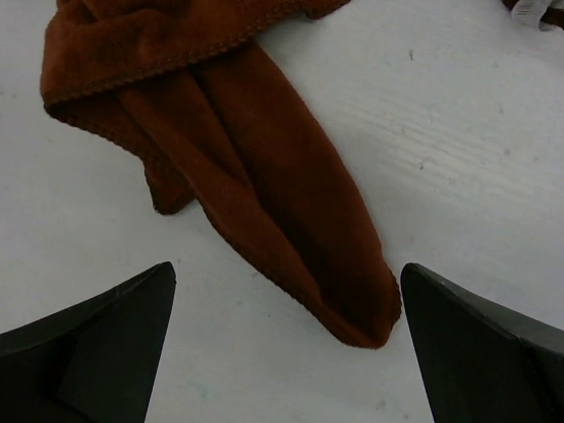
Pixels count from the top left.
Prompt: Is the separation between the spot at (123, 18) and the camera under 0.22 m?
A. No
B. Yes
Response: B. Yes

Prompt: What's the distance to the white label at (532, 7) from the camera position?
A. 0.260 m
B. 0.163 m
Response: B. 0.163 m

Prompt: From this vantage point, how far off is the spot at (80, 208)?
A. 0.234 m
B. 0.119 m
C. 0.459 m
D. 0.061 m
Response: A. 0.234 m

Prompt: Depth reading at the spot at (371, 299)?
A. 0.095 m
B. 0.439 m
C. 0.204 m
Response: C. 0.204 m

